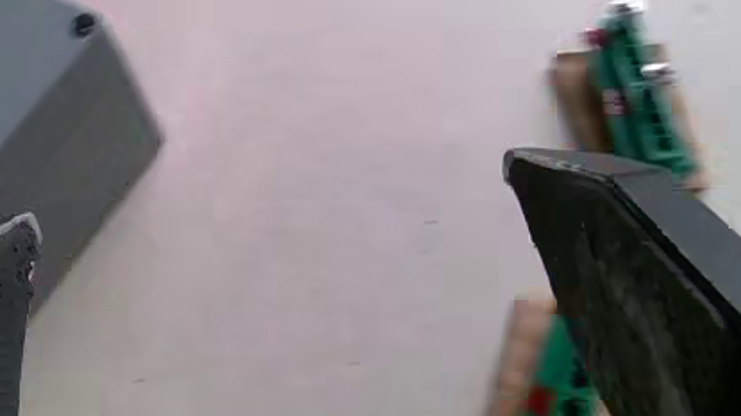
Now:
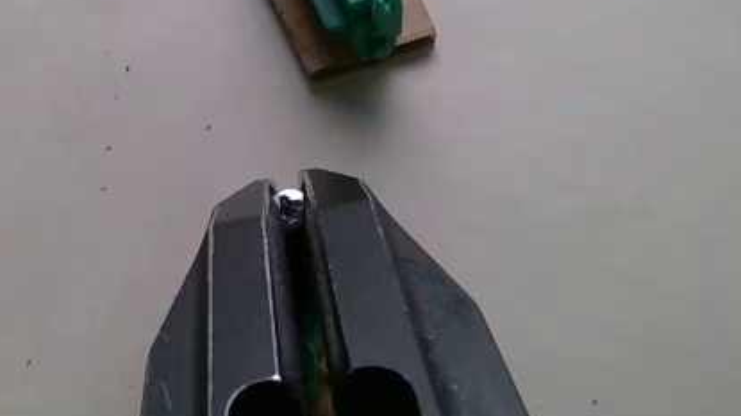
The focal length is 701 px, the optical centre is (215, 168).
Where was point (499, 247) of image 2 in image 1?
hidden
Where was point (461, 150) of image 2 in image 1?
hidden
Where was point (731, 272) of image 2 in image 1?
out of view
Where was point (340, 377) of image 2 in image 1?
on the gripper
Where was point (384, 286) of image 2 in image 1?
on the gripper
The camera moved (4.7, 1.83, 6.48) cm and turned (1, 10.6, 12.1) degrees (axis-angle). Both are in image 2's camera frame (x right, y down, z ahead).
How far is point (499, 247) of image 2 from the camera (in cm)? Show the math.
Same point in image 1: hidden, so can't triangulate
Depth ≈ 10.5 cm
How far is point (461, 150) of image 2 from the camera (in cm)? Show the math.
Same point in image 1: hidden, so can't triangulate
Depth ≈ 11.2 cm
